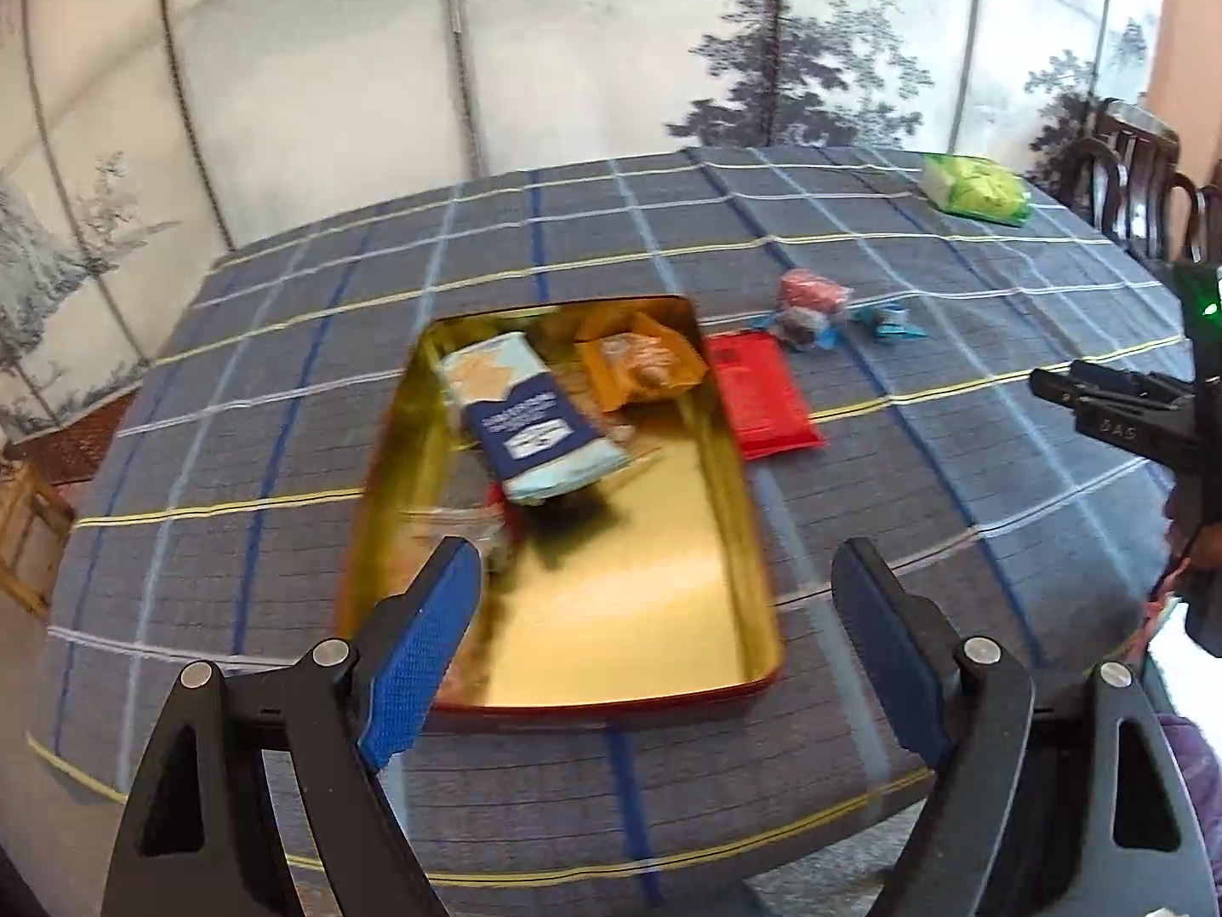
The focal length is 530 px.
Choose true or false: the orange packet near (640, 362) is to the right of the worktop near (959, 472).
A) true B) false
B)
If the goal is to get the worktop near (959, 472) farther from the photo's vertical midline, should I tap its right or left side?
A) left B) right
A)
